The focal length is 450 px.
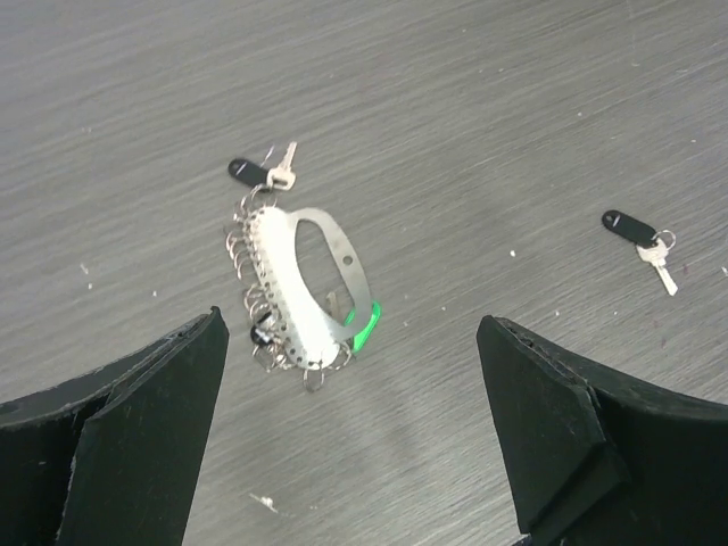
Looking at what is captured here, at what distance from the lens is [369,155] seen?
421 mm

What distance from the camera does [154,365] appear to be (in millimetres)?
100

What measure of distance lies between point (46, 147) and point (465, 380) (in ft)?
1.433

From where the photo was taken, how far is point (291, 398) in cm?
34.2

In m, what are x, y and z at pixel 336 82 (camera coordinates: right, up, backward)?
(-0.029, 0.196, -0.451)

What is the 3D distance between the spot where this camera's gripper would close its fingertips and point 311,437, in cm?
21.3

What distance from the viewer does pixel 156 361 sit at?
102mm

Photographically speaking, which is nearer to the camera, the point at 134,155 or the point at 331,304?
the point at 331,304

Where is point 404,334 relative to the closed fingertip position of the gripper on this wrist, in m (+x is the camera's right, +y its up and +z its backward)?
(0.035, -0.030, -0.212)

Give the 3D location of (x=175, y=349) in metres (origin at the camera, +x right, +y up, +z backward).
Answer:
(-0.047, -0.018, -0.110)

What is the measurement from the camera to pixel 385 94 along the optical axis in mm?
446

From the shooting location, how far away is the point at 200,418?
0.125 metres

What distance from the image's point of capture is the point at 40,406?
0.249 feet

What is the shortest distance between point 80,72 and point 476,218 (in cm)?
42.3

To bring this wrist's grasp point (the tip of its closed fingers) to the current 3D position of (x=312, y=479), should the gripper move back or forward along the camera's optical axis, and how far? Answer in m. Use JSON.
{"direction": "forward", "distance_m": 0.173}

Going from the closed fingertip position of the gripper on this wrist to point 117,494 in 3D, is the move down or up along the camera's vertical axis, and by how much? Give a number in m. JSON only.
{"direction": "down", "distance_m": 0.022}

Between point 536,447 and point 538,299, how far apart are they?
0.289m

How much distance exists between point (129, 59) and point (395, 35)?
279mm

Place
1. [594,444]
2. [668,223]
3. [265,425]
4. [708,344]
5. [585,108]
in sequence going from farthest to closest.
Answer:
[585,108] > [668,223] > [708,344] > [265,425] > [594,444]

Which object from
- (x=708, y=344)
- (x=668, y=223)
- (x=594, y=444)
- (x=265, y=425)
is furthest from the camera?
(x=668, y=223)

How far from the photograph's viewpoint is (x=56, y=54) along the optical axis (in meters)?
0.457

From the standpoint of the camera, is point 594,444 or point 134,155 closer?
point 594,444

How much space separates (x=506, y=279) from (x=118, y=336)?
1.058 feet

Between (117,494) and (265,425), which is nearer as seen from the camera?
(117,494)

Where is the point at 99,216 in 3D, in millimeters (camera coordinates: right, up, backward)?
(-236, 52, -393)

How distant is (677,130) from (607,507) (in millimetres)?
486

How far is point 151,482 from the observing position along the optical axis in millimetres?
95
